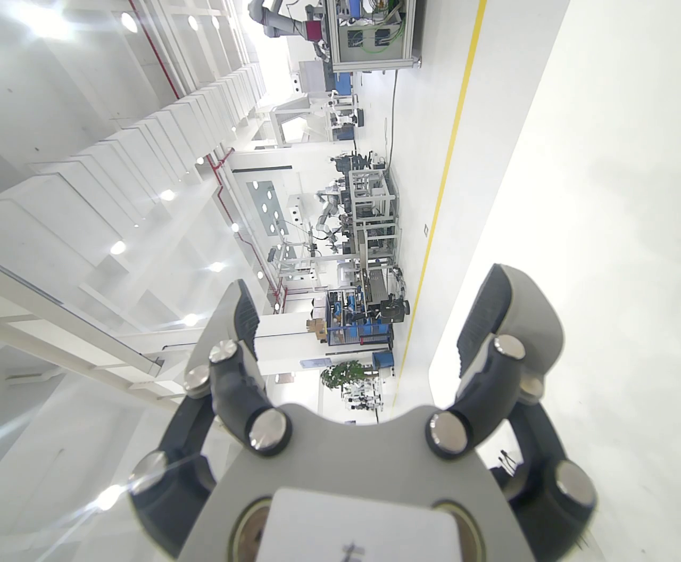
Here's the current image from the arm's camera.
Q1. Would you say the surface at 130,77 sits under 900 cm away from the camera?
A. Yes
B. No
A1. A.

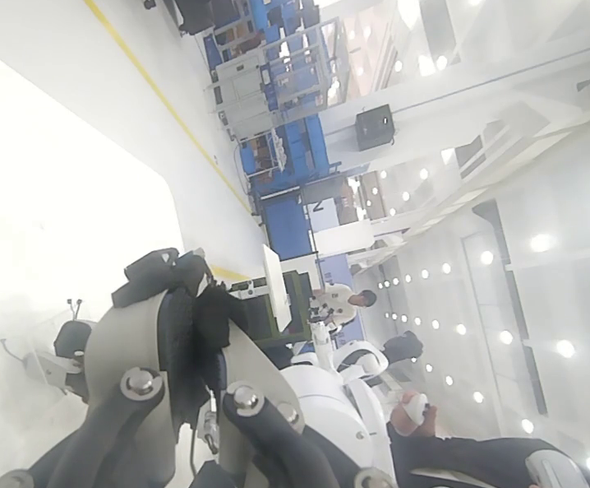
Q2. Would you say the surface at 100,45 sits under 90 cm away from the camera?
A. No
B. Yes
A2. A.

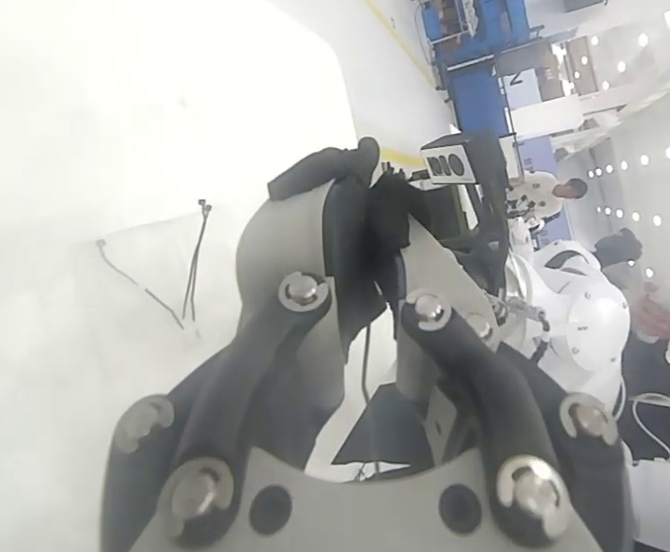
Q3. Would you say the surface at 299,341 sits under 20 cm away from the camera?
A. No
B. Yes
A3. B.

